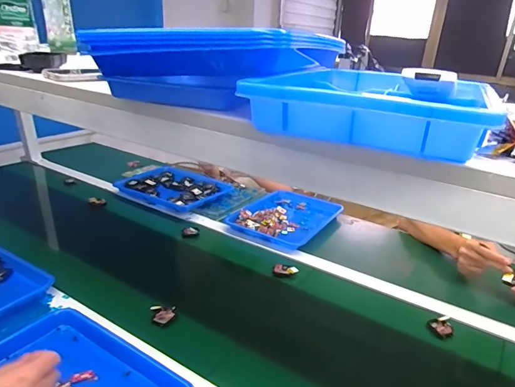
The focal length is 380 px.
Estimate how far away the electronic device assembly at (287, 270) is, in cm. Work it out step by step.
Endpoints: (272, 269), (298, 272)
Actual size ≈ 6.2 cm
Apparent size = √((298 − 272)² + (272 − 269)²) = 26 px
Depth = focal length × actual size / apparent size = 380 × 6.2 / 26 = 90.6 cm
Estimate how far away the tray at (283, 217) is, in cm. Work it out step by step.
Endpoints: (224, 222), (342, 208)
Actual size ≈ 36.1 cm
Apparent size = √((342 − 224)² + (222 − 208)²) = 119 px
Depth = focal length × actual size / apparent size = 380 × 36.1 / 119 = 115.3 cm
